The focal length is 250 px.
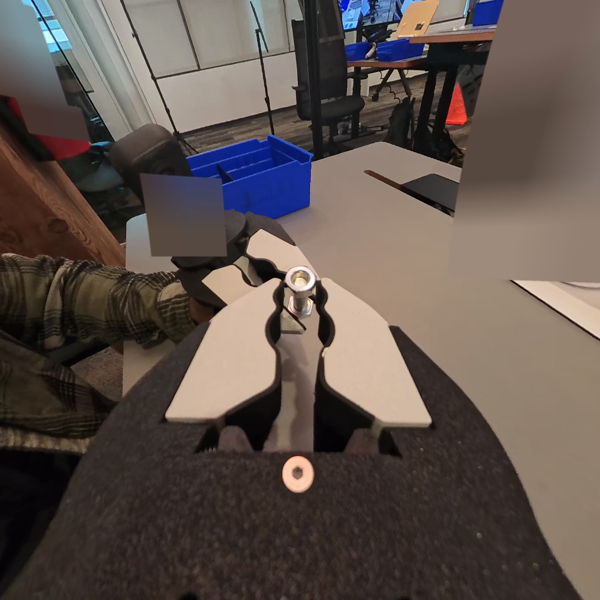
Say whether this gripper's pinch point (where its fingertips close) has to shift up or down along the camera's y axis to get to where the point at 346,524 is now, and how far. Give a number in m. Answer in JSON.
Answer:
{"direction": "down", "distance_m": 0.047}

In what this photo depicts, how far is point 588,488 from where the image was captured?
197 millimetres

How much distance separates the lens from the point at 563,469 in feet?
0.68

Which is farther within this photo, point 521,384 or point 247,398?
point 521,384

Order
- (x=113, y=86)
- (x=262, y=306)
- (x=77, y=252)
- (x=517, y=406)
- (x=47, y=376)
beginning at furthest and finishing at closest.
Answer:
(x=113, y=86) → (x=77, y=252) → (x=47, y=376) → (x=517, y=406) → (x=262, y=306)

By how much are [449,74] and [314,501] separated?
276.1 cm

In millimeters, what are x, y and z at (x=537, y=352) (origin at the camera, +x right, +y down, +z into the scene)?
(258, 58, 275)

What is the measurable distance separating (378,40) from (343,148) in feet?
2.60

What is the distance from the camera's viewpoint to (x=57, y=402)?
0.29 metres

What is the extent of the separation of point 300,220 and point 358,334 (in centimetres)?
46.5

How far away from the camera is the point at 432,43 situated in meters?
1.65

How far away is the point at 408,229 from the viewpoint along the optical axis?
1.490 feet

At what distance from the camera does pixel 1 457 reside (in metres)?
0.23

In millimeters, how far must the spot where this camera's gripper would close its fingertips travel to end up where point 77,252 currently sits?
745

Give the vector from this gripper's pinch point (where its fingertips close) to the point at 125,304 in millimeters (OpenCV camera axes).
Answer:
(-221, 15, 176)

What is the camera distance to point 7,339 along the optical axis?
10.96 inches

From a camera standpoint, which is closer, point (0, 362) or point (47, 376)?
point (0, 362)

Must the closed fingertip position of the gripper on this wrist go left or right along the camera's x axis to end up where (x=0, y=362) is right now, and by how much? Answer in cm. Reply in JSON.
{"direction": "left", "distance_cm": 29.8}

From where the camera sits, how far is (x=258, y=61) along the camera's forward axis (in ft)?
13.39

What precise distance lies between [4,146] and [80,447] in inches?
23.38

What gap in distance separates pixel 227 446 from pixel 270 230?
0.18 m

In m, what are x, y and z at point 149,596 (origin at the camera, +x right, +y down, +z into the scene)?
(-0.021, 0.042, 0.036)

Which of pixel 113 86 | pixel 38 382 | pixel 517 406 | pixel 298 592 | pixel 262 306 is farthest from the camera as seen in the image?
pixel 113 86

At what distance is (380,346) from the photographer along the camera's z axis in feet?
0.28

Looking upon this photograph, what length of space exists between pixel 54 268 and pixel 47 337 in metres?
0.09

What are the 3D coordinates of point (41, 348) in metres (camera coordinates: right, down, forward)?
(-0.331, 0.062, 0.323)

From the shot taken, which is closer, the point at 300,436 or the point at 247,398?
the point at 247,398
